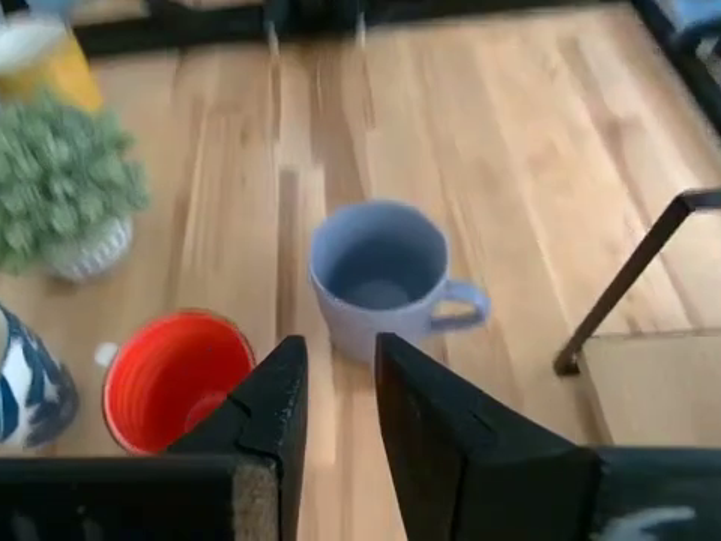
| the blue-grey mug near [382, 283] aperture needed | 9 cm |
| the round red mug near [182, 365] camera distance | 32 cm |
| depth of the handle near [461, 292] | 30 cm |
